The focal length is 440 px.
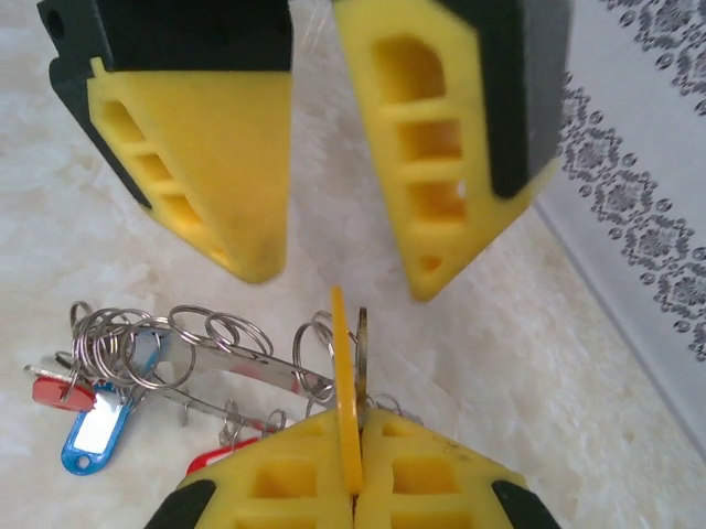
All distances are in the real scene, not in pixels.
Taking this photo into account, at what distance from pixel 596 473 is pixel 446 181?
15.77 inches

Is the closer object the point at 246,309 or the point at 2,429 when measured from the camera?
the point at 2,429

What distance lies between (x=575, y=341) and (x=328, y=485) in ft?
1.444

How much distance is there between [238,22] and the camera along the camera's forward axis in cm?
10.9

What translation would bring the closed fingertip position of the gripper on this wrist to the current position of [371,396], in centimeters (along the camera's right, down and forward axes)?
(1.2, 5.5, 21.5)

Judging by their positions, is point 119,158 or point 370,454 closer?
point 370,454

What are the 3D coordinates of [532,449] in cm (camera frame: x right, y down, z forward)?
(14.5, 14.6, 34.9)

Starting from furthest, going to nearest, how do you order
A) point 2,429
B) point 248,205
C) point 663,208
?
point 663,208 → point 2,429 → point 248,205

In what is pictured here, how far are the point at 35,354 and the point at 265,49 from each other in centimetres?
21.4

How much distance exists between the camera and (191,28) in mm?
97

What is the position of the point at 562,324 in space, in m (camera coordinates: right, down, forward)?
(0.212, 0.056, 0.439)

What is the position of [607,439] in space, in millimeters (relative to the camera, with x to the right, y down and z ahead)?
(231, 155, 391)

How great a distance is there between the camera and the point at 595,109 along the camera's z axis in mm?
482

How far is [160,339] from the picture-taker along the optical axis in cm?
20.1

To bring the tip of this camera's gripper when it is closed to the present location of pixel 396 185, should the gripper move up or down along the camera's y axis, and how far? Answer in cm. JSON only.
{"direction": "up", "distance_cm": 4.9}

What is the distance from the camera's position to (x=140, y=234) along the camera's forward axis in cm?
28.9

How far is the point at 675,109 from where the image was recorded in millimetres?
427

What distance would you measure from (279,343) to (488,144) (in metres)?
0.254

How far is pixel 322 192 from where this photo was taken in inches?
14.94

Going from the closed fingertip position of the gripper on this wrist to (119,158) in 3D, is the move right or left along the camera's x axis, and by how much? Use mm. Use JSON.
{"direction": "left", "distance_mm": 56}

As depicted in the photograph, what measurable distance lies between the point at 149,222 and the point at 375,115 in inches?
10.69

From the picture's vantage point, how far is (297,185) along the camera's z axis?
1.216 feet

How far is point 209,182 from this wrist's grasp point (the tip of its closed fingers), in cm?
6.8

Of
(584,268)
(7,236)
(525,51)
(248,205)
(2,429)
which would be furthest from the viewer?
(584,268)

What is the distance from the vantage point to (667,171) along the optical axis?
0.443 m

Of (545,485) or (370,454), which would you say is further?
(545,485)

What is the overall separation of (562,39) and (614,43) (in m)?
0.507
